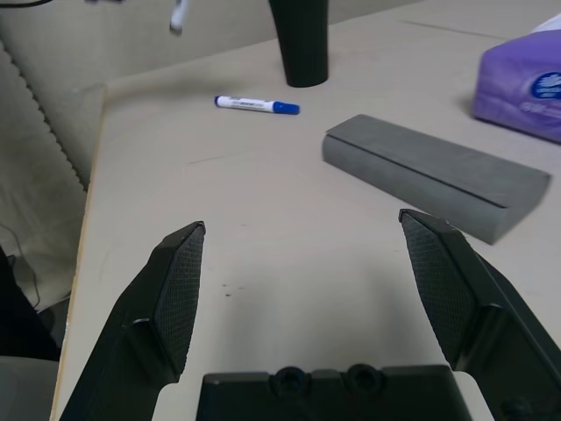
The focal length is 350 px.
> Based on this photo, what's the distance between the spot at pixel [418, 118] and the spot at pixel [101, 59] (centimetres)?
94.6 centimetres
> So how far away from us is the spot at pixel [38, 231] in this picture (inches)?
43.6 inches
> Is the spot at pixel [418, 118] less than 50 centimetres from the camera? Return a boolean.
true
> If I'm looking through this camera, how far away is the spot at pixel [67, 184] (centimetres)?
107.2 centimetres
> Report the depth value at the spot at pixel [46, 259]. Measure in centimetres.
117.2 centimetres
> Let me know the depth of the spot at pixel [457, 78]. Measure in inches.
16.5 inches
